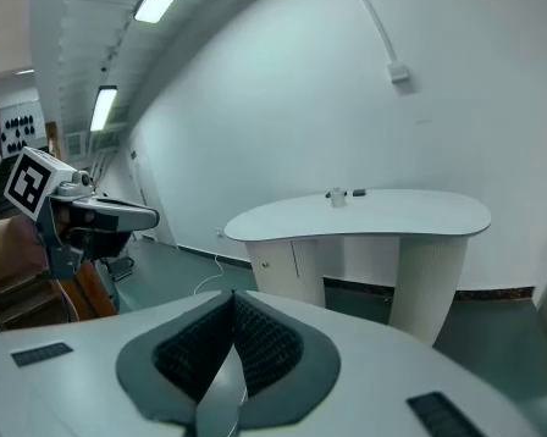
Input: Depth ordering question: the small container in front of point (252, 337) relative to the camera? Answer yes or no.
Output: No
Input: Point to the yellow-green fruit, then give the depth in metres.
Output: The camera can't see the yellow-green fruit from here.
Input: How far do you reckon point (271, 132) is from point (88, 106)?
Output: 2.678 m
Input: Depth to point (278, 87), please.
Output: 1.041 m
